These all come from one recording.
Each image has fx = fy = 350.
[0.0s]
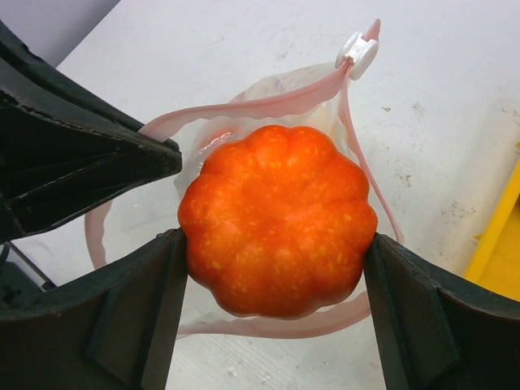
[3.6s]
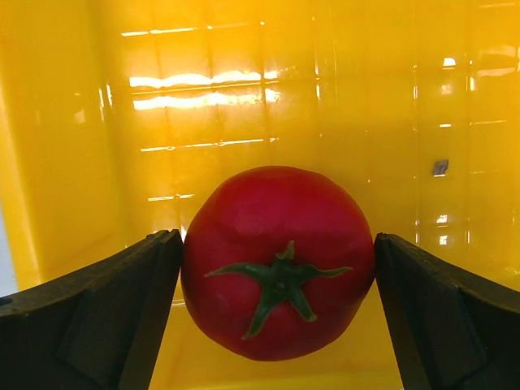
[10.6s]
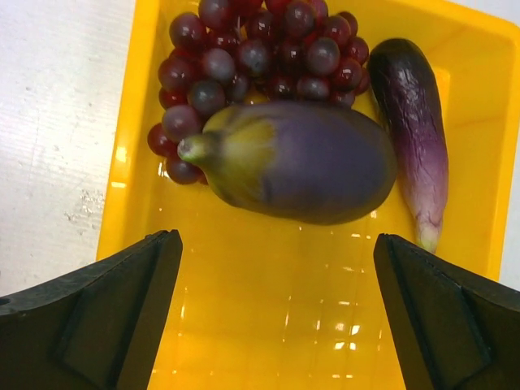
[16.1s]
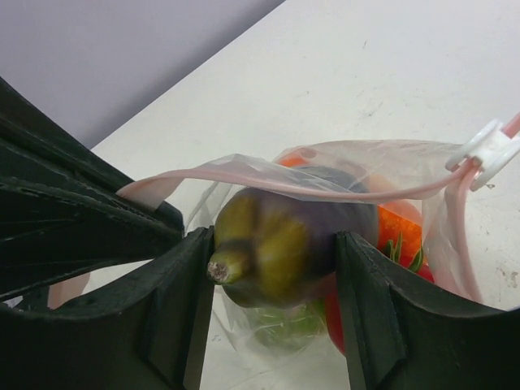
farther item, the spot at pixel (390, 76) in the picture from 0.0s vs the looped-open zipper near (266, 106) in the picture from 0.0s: The spot at pixel (390, 76) in the picture from 0.0s
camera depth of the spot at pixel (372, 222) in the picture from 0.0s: 127 millimetres
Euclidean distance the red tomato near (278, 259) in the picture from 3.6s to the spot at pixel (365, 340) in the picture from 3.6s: 66 millimetres
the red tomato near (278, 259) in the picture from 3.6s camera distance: 121 millimetres
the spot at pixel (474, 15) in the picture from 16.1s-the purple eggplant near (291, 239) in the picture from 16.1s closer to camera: The purple eggplant near (291, 239) in the picture from 16.1s
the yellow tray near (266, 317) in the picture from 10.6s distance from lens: 258 millimetres
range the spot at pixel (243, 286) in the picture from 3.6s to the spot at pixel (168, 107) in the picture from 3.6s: 103 millimetres
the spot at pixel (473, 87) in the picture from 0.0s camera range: 423 millimetres
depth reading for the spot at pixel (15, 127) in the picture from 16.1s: 105 millimetres
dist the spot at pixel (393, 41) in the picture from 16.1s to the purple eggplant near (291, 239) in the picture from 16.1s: 467 millimetres
